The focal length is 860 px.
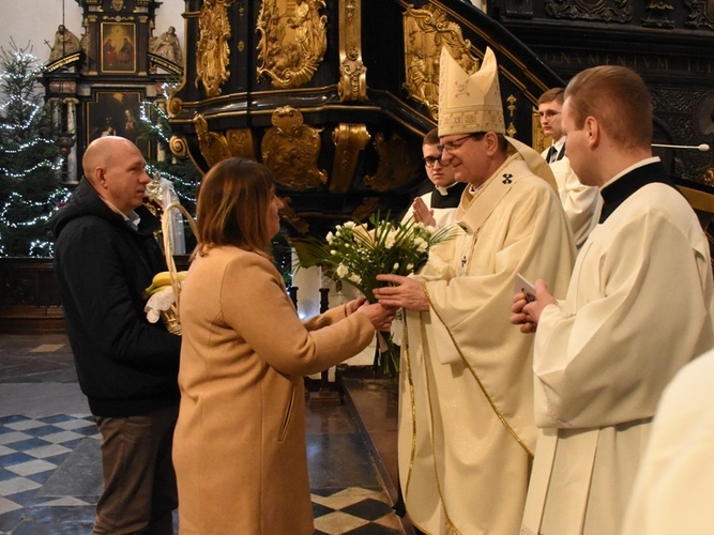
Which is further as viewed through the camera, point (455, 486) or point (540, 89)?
point (540, 89)

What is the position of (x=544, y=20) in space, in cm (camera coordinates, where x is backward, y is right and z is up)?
(-906, 197, 260)

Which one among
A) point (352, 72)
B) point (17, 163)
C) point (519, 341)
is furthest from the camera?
point (17, 163)

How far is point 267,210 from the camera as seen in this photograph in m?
2.41

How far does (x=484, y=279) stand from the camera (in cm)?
276

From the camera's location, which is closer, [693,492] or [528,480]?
[693,492]

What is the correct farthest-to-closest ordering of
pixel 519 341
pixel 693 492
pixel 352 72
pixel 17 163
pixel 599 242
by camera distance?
pixel 17 163 → pixel 352 72 → pixel 519 341 → pixel 599 242 → pixel 693 492

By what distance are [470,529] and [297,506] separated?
713mm

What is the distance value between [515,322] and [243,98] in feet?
10.9

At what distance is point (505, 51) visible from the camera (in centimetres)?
517

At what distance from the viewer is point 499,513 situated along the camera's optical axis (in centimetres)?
281

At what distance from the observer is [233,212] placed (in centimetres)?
237

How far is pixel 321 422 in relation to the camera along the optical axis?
5992 mm

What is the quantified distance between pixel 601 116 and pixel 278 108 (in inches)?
125

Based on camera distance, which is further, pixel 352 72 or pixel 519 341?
pixel 352 72

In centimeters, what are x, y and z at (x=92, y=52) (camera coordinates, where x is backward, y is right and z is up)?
(-1829, -558, 453)

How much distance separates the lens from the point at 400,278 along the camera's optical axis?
286 centimetres

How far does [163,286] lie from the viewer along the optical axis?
2750mm

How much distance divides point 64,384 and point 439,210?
522 centimetres

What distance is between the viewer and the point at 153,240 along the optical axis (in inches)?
124

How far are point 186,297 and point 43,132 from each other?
1563 centimetres

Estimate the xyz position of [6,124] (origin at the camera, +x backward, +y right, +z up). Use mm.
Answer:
(-16432, -6626, 2705)

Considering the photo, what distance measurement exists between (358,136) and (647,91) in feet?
9.69
